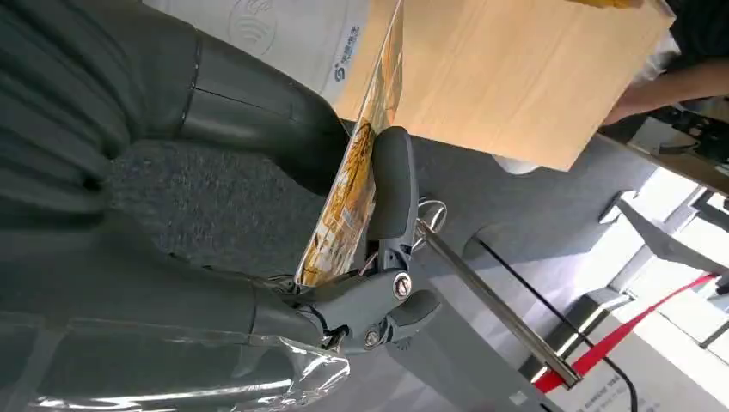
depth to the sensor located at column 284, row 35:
22 centimetres
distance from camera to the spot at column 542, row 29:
37 centimetres
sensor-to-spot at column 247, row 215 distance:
119 centimetres
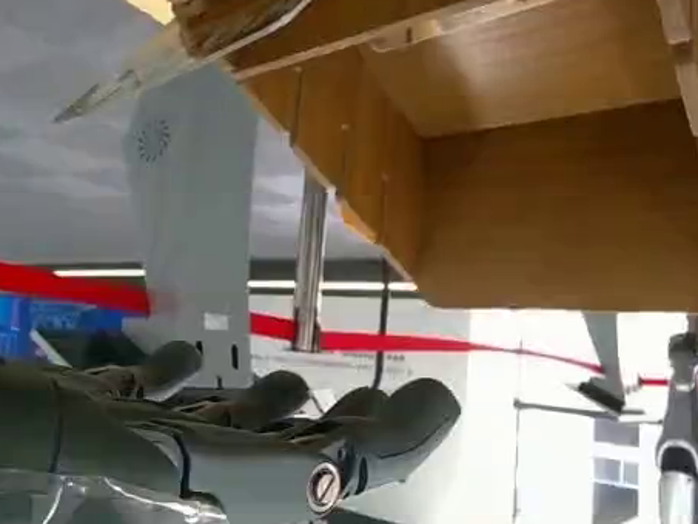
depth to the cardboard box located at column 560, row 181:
22 centimetres
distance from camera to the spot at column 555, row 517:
580 centimetres
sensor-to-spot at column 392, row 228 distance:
23 centimetres
